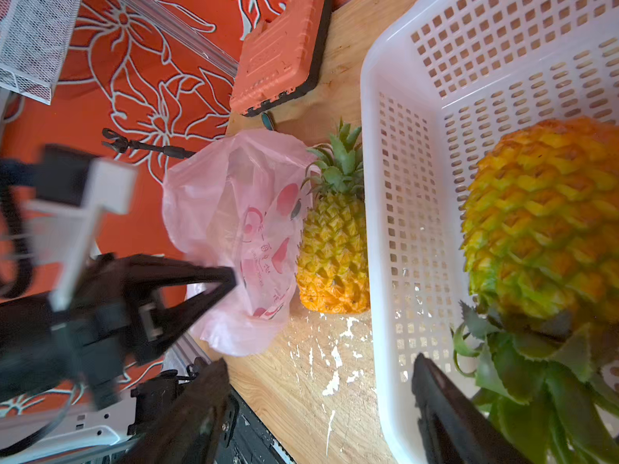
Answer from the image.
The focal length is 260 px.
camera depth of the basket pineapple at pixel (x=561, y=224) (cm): 13.0
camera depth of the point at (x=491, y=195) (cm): 16.4
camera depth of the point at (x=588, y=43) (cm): 21.2
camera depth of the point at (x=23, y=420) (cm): 36.5
